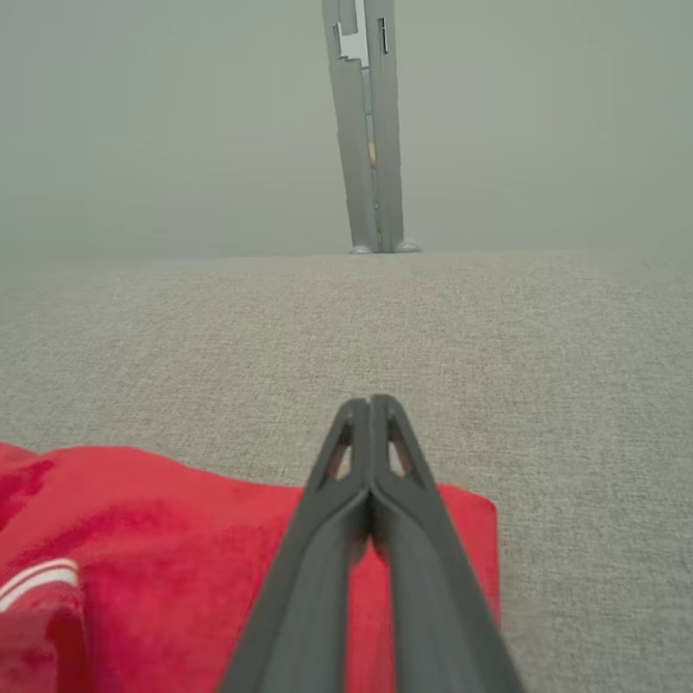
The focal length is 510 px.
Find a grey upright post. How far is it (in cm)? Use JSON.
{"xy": [367, 134], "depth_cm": 63.7}
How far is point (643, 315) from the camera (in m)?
0.291
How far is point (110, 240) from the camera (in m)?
0.777
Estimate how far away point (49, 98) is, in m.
0.657
